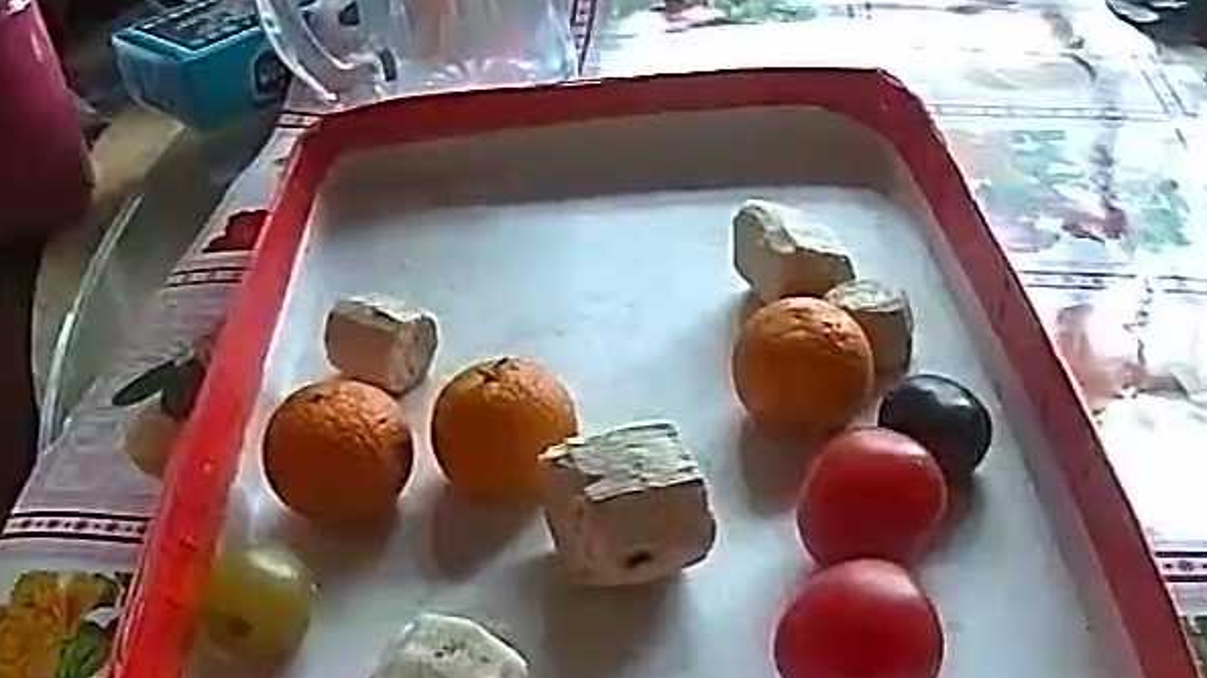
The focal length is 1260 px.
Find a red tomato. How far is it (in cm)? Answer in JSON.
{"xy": [855, 648], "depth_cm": 22.6}
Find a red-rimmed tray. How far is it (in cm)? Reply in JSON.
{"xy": [550, 216], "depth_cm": 40.3}
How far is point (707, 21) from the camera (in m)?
0.52
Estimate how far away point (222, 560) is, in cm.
27.0
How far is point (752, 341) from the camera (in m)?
0.30
